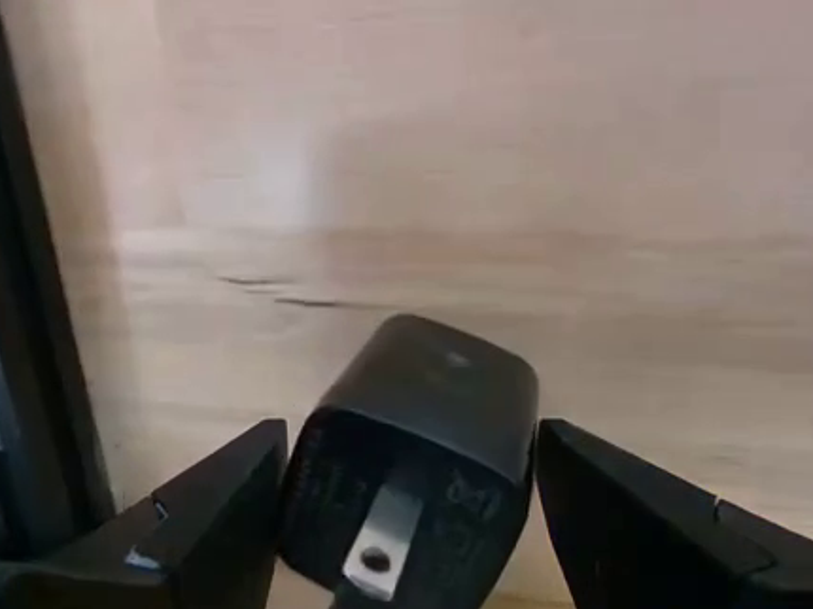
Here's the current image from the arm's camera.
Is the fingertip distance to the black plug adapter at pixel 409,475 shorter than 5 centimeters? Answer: yep
